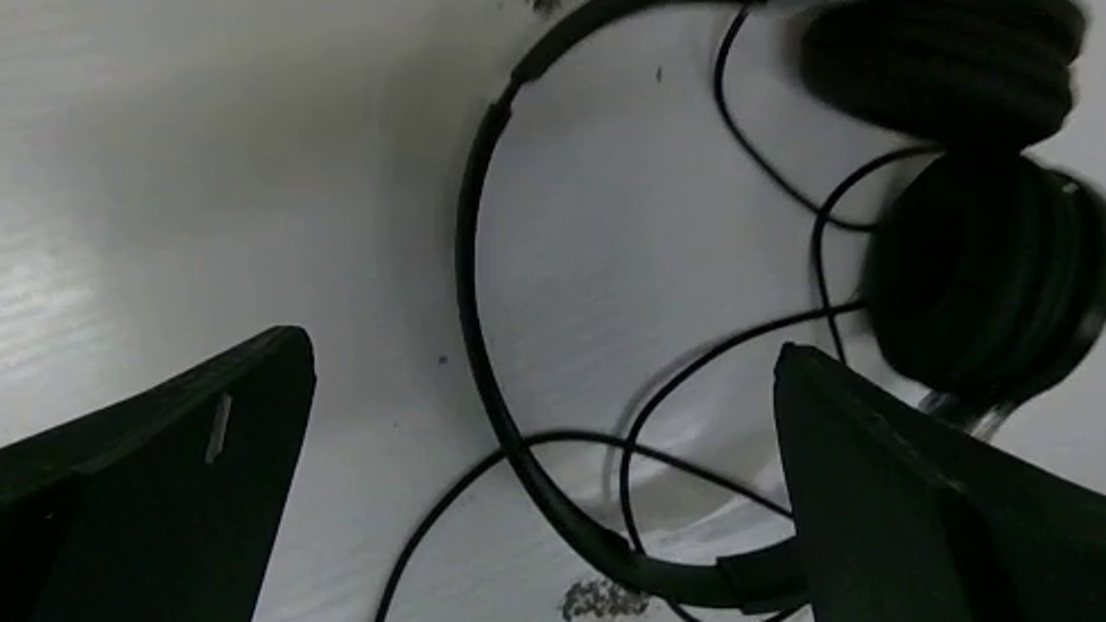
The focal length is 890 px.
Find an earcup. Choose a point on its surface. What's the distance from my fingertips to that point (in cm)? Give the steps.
Where the fingertips would meet: at (538, 354), depth ≈ 14.9 cm
Earcup: at (960, 59), depth ≈ 20.4 cm
Forward = object depth - fingertip depth = 20.4 - 14.9 = 5.5 cm
Right of the fingertips ≈ 9.5 cm
Down from the fingertips ≈ -6.2 cm
Straight-line distance = √(forward² + right² + down²) = √(5.5² + 9.5² + (-6.2)²) = 12.6 cm
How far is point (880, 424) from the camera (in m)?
0.101
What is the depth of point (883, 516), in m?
0.094
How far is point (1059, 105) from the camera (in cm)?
21.3
